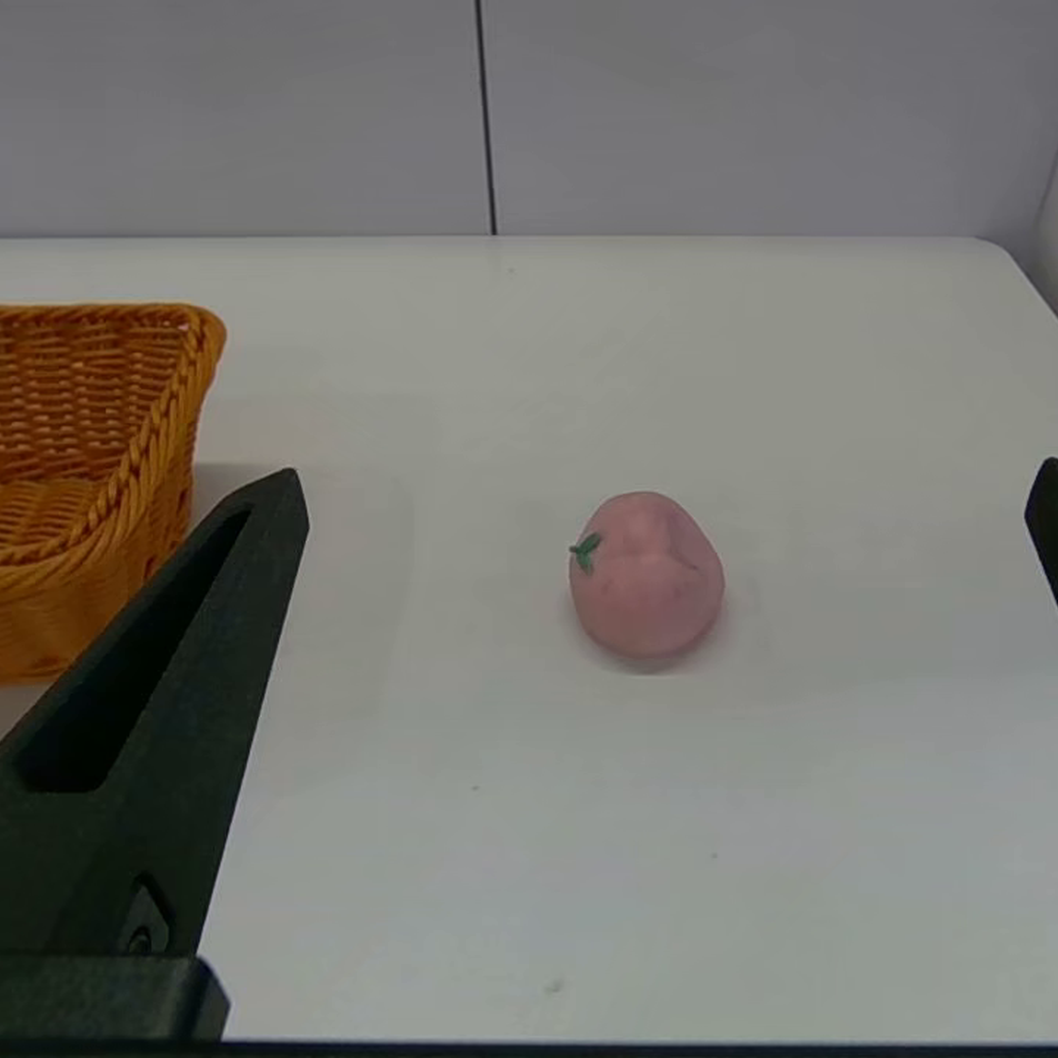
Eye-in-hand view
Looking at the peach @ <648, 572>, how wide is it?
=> It's about 7.4 centimeters across.
